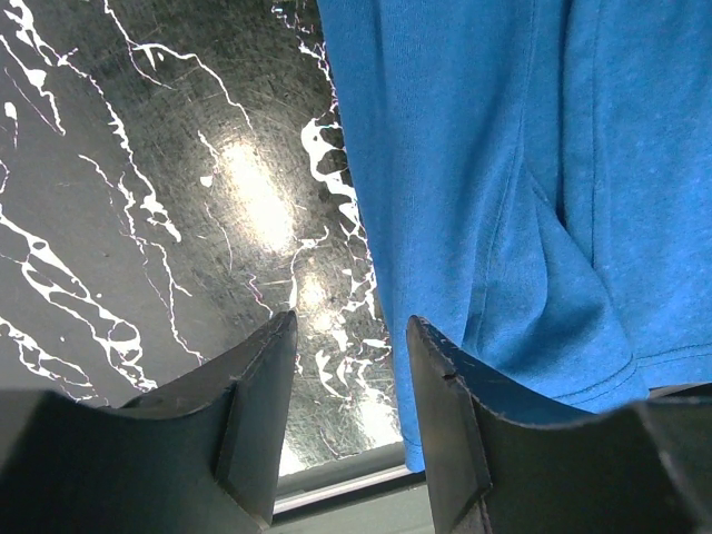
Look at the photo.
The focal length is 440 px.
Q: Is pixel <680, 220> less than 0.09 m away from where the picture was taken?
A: no
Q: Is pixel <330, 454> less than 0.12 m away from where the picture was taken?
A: no
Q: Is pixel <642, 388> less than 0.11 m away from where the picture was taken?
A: no
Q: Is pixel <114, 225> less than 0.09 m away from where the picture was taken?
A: no
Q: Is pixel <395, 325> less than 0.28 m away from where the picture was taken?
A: yes
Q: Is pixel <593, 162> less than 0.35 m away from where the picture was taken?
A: yes
